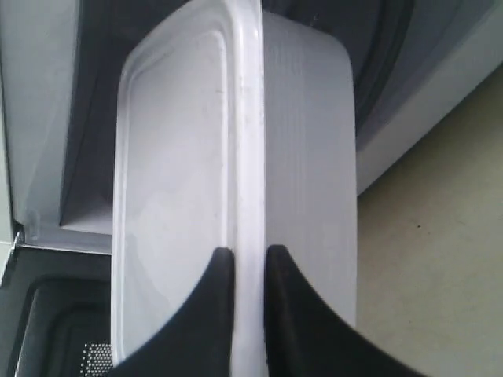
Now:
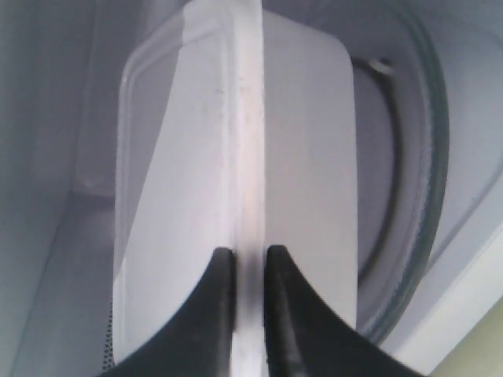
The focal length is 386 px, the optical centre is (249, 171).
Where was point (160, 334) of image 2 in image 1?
on the gripper
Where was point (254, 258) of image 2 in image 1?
moved
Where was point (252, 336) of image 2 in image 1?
moved
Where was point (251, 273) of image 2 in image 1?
moved
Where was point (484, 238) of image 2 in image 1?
[418, 85]
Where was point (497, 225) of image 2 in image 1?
[428, 76]
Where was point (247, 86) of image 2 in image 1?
moved
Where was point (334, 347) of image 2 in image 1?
on the gripper
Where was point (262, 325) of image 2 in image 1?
moved
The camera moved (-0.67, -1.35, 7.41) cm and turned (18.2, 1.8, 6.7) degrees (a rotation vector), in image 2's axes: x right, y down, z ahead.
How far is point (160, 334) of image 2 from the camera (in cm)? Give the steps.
Match in image 1: it moves with the camera, so can't triangulate
Depth ≈ 7.5 cm
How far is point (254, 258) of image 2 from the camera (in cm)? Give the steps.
Match in image 1: it moved, so can't triangulate
Depth ≈ 11.1 cm
